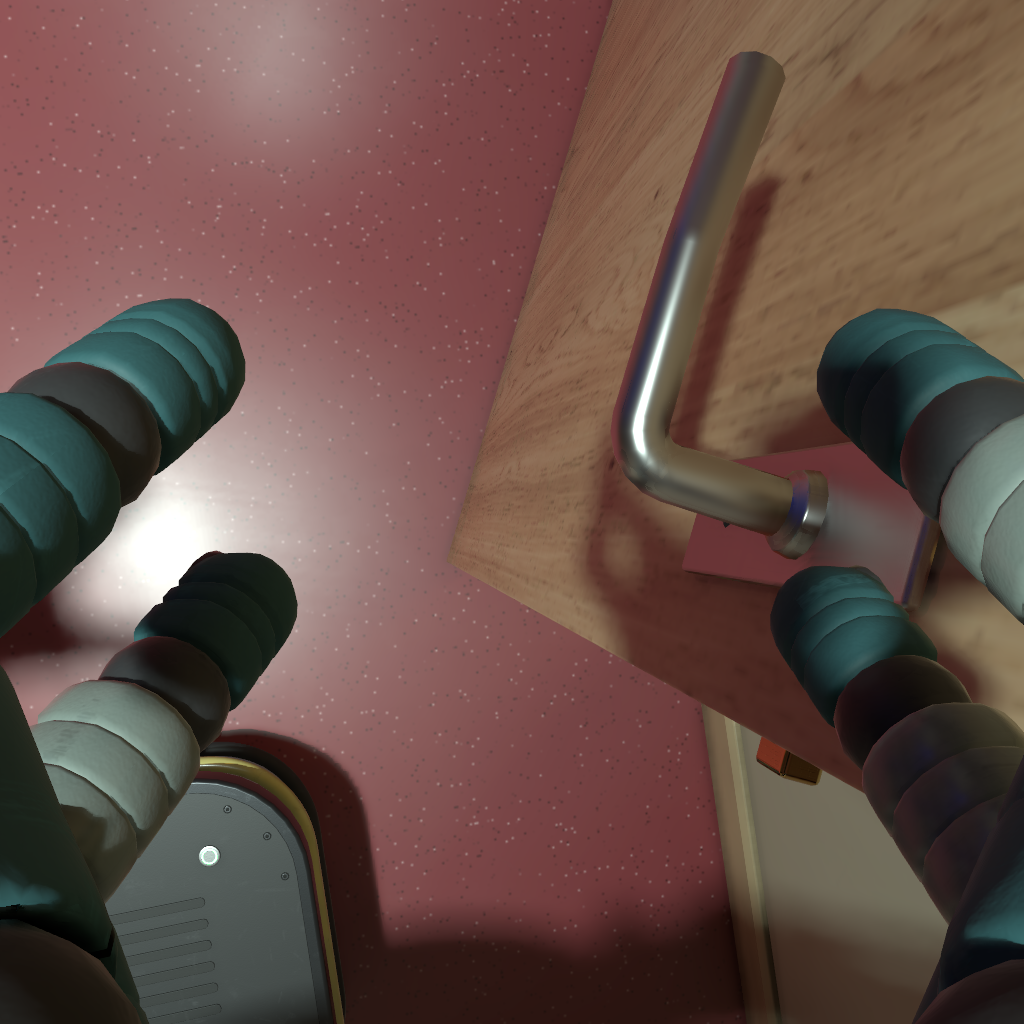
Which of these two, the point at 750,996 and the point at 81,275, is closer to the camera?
the point at 81,275

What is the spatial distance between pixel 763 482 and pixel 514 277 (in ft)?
3.528

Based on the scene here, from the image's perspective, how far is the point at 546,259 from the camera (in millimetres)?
1161

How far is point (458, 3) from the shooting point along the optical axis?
4.207ft

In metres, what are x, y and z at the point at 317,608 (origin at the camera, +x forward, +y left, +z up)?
(1.253, 0.249, -0.123)

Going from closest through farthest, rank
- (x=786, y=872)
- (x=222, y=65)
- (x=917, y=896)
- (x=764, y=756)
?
(x=764, y=756), (x=917, y=896), (x=786, y=872), (x=222, y=65)

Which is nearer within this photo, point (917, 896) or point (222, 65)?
point (917, 896)

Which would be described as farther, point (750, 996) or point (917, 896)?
point (750, 996)

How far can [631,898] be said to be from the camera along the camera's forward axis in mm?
1314

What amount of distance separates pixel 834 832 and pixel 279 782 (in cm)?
59.4

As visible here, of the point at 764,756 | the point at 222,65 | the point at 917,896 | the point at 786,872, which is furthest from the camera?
the point at 222,65

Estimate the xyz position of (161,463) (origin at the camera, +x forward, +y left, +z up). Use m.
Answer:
(0.106, 0.038, 0.005)

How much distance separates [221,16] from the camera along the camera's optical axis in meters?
1.237

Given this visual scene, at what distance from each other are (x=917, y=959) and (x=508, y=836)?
554 mm

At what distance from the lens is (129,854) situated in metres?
0.104

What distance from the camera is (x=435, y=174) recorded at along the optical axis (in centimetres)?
127.7

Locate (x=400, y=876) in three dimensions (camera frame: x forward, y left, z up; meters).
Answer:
(1.268, 0.144, -0.472)

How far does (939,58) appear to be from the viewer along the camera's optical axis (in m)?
0.285

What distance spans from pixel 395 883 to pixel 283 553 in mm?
450

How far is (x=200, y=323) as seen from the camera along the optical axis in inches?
4.38

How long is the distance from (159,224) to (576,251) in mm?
595

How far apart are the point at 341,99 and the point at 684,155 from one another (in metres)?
0.812

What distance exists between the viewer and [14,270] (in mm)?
1199
